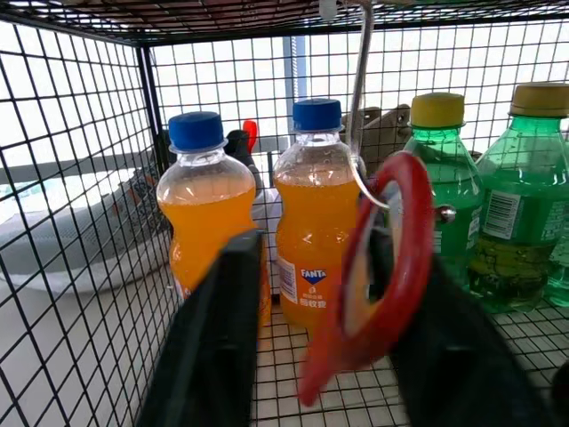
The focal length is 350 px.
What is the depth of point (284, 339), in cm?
26.5
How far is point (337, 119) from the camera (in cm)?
21.7
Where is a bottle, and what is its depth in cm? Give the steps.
Location: (522, 169)
Endpoints: (513, 308), (530, 82)
Span in pixels = √((530 − 513)² + (308 − 82)²) = 227 px
True span ≈ 15.8 cm
Distance from the camera = focal length × true span ÷ span in pixels = 350 × 15.8 ÷ 227 = 24.4 cm
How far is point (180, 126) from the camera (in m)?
0.183
